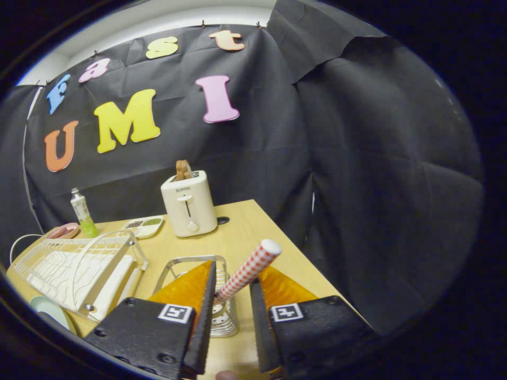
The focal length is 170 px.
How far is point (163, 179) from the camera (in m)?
0.719
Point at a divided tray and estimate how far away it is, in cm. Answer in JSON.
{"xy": [144, 226], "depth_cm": 52.1}
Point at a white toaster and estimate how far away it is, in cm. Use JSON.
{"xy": [188, 203], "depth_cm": 40.3}
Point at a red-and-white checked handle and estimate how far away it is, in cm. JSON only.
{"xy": [250, 269], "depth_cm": 8.2}
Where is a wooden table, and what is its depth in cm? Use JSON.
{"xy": [240, 231], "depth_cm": 43.4}
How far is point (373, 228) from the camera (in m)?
0.414
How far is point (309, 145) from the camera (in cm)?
75.8
